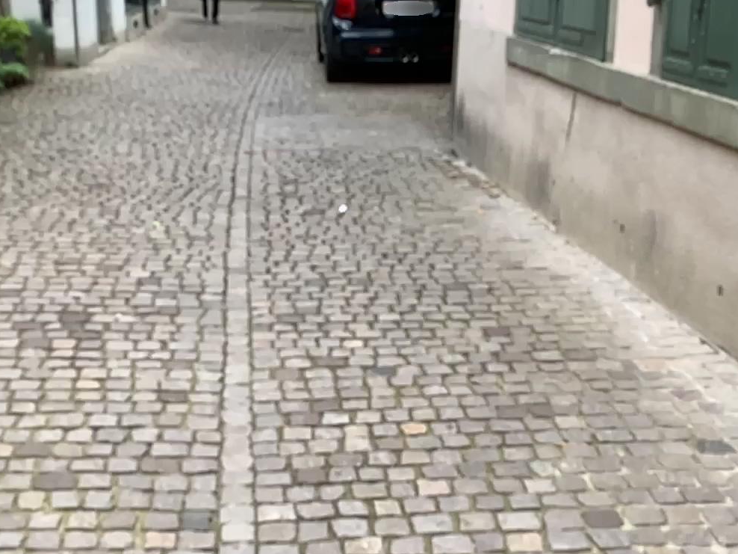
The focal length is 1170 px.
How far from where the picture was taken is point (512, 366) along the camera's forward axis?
13.4 feet

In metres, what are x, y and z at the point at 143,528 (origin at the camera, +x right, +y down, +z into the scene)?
(-0.57, 0.64, 2.95)

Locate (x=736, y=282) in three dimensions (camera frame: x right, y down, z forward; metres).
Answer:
(1.26, 0.02, 4.07)

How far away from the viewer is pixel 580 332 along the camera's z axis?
4463mm

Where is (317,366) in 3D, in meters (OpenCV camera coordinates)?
(-0.18, 0.31, 4.09)

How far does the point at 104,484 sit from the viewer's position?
3179mm

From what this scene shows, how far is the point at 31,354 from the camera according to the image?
413 centimetres

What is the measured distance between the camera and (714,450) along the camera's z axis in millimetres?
3400

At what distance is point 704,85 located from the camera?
430 cm

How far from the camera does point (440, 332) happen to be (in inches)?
175

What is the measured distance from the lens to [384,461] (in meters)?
3.34

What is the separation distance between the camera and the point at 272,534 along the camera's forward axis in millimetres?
2951
